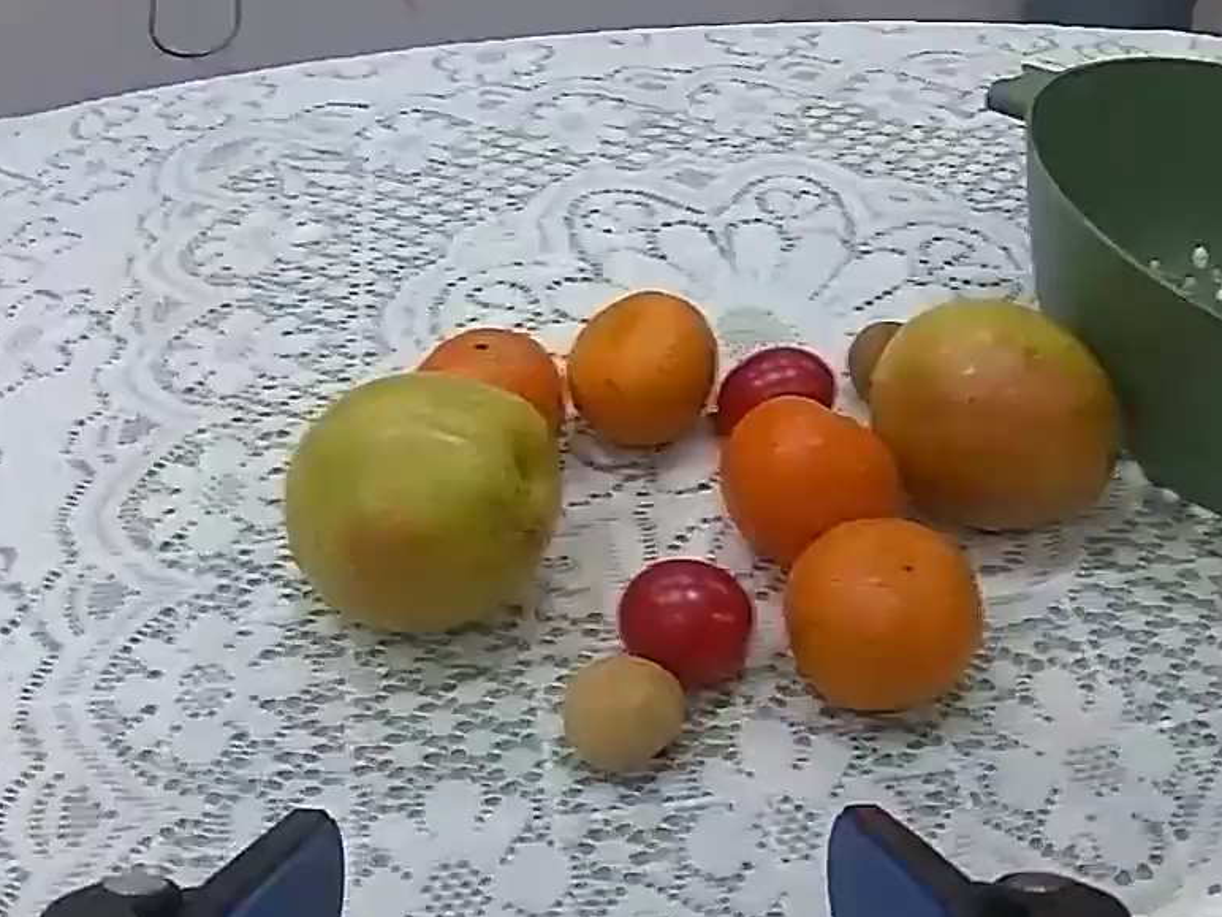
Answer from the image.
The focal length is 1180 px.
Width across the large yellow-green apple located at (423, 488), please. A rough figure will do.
7 cm
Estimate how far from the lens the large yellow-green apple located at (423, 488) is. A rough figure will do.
26 cm
